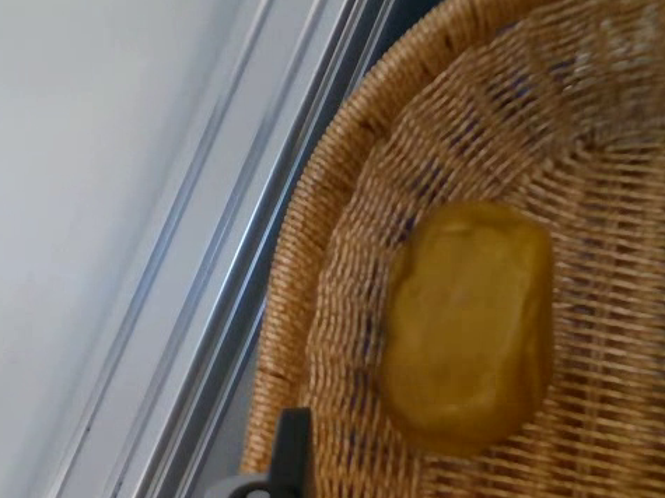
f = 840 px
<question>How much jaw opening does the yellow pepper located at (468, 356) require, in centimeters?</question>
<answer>5.8cm.</answer>
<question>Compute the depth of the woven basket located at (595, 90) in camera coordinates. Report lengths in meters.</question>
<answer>0.335m.</answer>
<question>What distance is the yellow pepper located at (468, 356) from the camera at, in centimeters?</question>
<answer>29.2cm.</answer>
